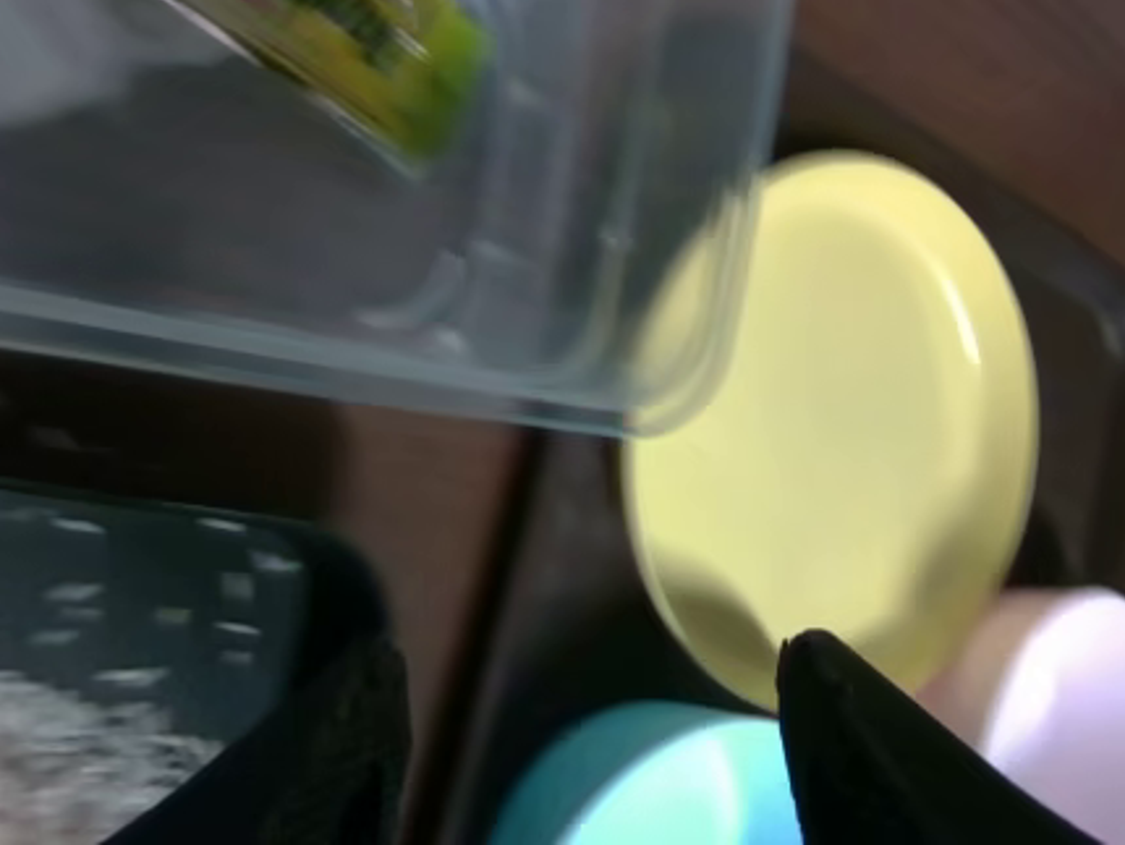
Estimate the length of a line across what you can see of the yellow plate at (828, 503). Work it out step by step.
Actual span ≈ 18.4 cm
Edges: (726, 683), (966, 221)
Span in pixels = √((966 − 726)² + (683 − 221)²) = 521 px
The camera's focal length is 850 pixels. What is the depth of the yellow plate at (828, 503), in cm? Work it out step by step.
Distance from the camera = focal length × actual span ÷ span in pixels = 850 × 18.4 ÷ 521 = 30.0 cm
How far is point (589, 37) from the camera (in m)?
0.244
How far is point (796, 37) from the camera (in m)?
0.289
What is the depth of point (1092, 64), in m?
0.377
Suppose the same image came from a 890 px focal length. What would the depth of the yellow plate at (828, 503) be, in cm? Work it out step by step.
Distance from the camera = focal length × actual span ÷ span in pixels = 890 × 18.4 ÷ 521 = 31.4 cm
